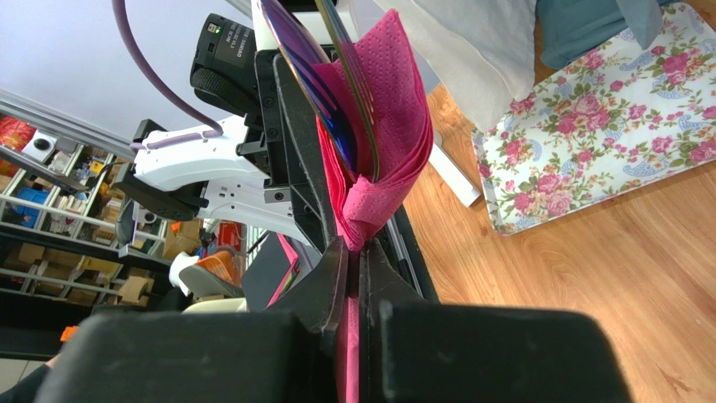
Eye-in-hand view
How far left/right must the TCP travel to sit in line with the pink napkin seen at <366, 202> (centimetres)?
Roughly 0.5 centimeters to the right for the pink napkin seen at <366, 202>.

